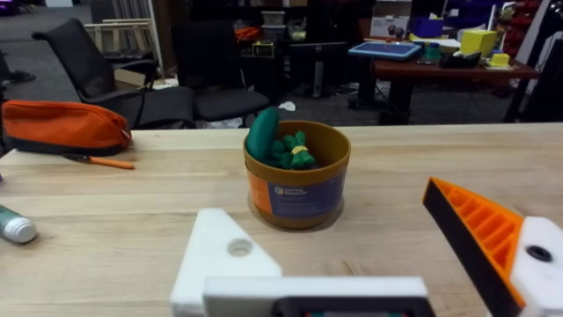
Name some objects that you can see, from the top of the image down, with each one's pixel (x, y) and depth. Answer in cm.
yellow box: [483, 41]; 145.7 cm
blue tablet: [383, 50]; 157.8 cm
black office chair: [208, 55]; 213.9 cm
yellow box: [499, 60]; 142.6 cm
black computer monitor: [320, 66]; 321.0 cm
black office chair: [91, 75]; 157.7 cm
brown wooden desk: [403, 76]; 141.5 cm
black computer monitor: [545, 102]; 186.4 cm
orange pencil case: [48, 127]; 57.1 cm
green toy vegetable: [259, 138]; 41.6 cm
orange pen: [78, 158]; 56.5 cm
green toy vegetable: [281, 158]; 42.2 cm
green toy vegetable: [302, 159]; 40.5 cm
brown plastic bucket: [290, 199]; 37.8 cm

